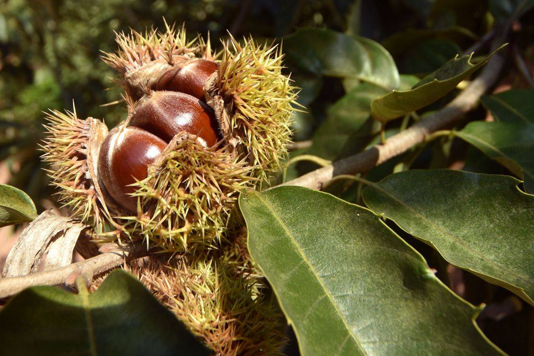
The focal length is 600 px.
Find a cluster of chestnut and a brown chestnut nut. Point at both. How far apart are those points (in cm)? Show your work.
Cluster of chestnut: pixel (158, 127), depth ≈ 18.2 cm
Brown chestnut nut: pixel (175, 116), depth ≈ 18.1 cm
Gap in the image plane ≈ 0.6 cm
Depth gap = 18.2 - 18.1 = 0.1 cm
Distance = √(gap in the image plane² + depth gap²) = √(0.6² + 0.1²) = 0.6 cm
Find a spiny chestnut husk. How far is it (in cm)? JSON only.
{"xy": [185, 179], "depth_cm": 17.2}
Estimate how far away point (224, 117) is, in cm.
18.1
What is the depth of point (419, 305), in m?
0.141
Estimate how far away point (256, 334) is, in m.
0.169
